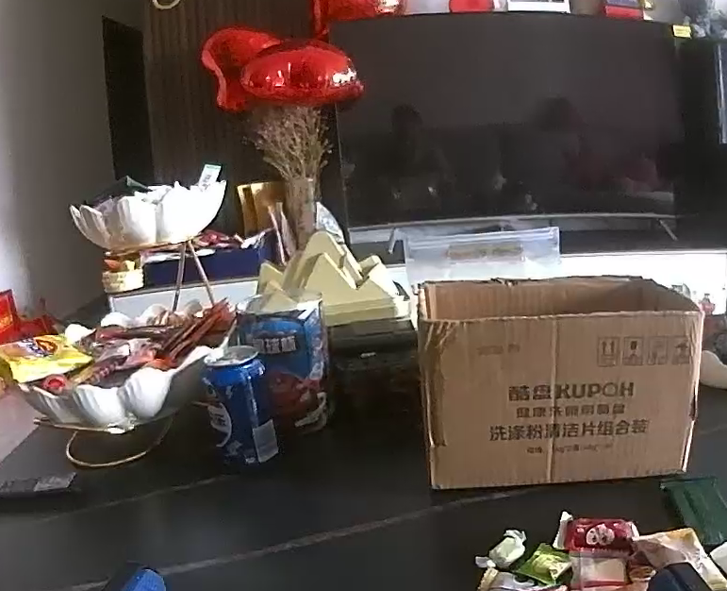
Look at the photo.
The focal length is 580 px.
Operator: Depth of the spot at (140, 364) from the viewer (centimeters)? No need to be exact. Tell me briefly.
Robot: Roughly 57 centimetres.
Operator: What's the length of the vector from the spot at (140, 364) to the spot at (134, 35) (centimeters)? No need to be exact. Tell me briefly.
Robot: 414 centimetres
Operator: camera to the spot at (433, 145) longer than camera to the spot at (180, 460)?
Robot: yes
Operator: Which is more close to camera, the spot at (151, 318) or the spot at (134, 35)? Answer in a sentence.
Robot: The spot at (151, 318) is nearer the lens.
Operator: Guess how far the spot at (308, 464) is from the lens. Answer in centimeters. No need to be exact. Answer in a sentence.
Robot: That's 55 centimetres.
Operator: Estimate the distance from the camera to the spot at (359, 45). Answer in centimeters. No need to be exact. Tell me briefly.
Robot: Roughly 177 centimetres from the viewpoint.
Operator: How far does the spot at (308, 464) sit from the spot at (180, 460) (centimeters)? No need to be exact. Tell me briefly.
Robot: 15 centimetres or so.
